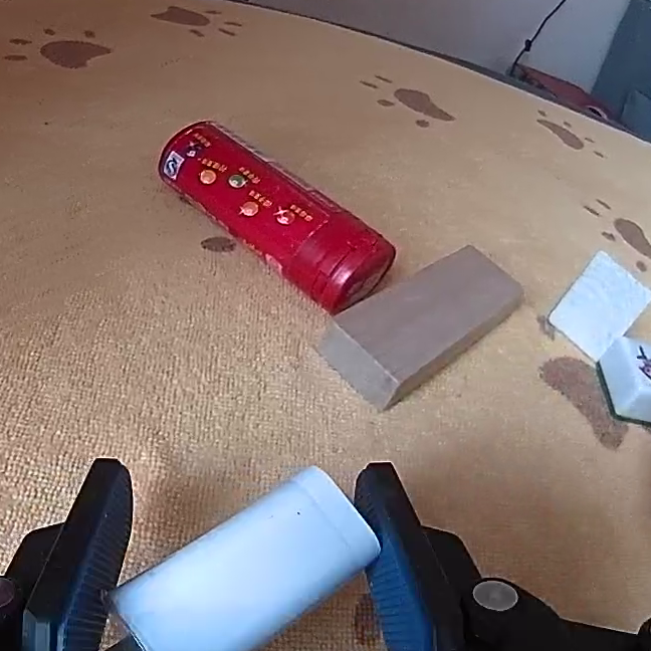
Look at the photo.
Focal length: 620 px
The z-distance from the camera to the white card near [609, 297] is 210 millimetres.
From the image, the width of the red can is estimated at 29 millimetres.
Straight-line distance, the wooden block near [397, 338] to the white card near [609, 297]: 100 millimetres.
A grasp on the wooden block requires a jaw opening of about 31 millimetres.
From the viewpoint of this photo, the wooden block is 184 millimetres away.
